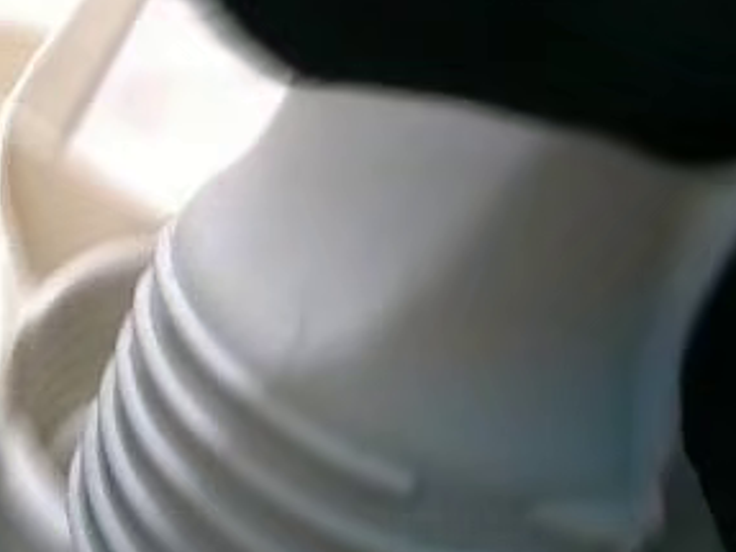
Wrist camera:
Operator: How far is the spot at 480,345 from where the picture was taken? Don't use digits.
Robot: Eight centimetres.
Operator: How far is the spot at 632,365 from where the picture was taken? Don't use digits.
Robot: Nine centimetres.
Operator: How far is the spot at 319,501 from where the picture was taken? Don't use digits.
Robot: Nine centimetres.
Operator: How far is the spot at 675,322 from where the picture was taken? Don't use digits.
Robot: Nine centimetres.
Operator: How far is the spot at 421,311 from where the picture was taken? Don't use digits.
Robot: Eight centimetres.
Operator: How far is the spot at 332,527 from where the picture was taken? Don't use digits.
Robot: Nine centimetres.
